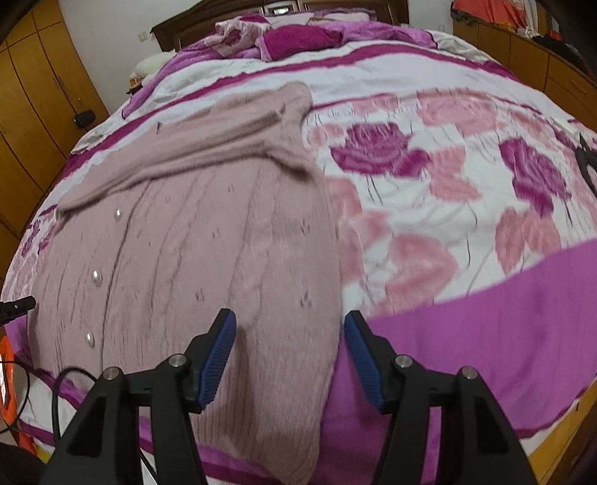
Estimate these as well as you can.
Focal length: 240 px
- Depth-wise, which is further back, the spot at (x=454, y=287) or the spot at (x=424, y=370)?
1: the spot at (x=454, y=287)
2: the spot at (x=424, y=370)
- 1
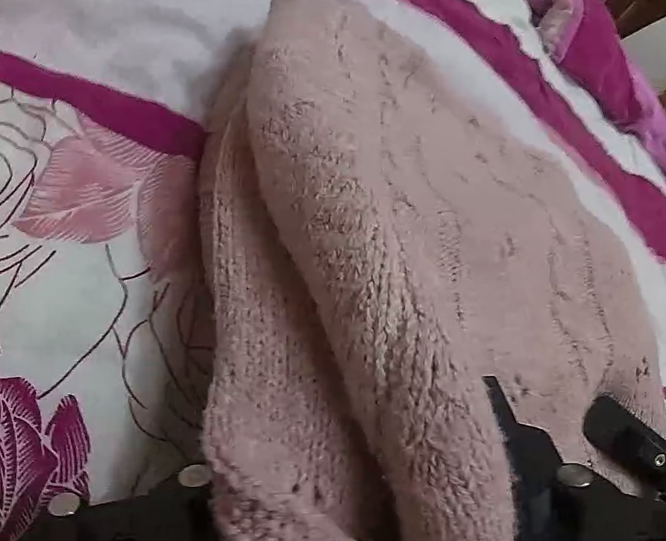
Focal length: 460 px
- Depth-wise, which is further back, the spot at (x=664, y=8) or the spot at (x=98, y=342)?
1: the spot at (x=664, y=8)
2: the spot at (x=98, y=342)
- 1
